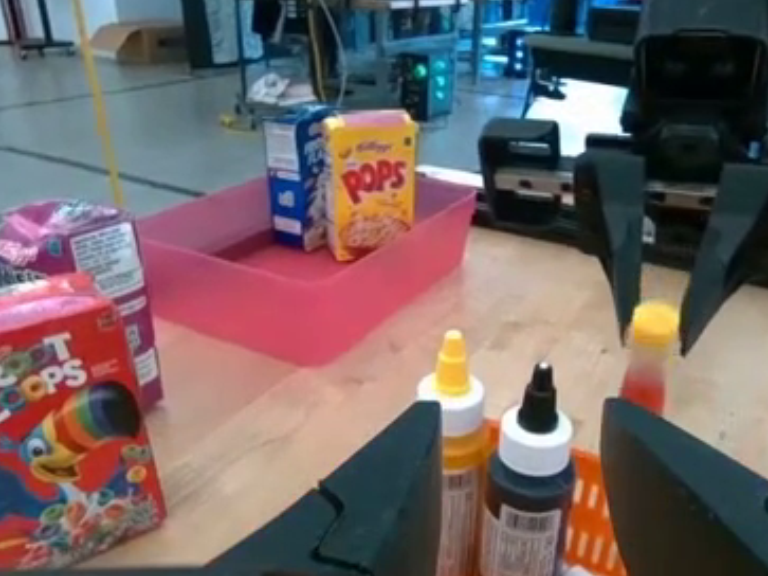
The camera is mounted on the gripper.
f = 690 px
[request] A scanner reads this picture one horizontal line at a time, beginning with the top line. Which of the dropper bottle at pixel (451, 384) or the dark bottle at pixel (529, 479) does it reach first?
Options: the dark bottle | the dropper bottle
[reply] the dropper bottle
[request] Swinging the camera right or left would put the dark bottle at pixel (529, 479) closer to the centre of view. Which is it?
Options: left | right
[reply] right
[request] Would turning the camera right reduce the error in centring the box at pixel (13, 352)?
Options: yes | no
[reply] no
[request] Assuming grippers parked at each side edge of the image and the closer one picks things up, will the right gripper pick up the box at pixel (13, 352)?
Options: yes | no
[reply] no
